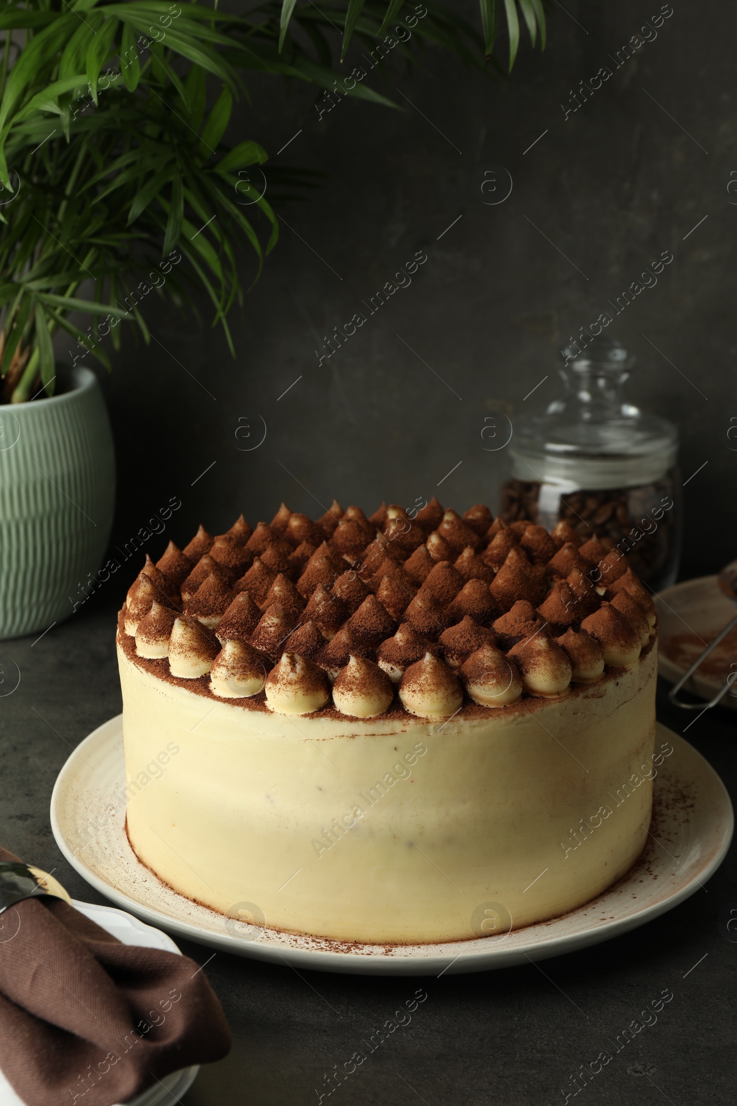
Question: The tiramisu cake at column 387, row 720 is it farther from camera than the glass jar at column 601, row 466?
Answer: no

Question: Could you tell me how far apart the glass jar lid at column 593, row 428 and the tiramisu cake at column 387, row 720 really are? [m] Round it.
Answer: approx. 0.31 m

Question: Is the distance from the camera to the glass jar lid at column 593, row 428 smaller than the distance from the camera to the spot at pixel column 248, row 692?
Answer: no

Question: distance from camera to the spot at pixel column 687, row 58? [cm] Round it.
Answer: approx. 84 cm

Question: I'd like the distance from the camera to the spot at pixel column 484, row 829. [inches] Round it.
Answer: approx. 22 in

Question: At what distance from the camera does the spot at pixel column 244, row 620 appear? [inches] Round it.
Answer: approx. 24 in

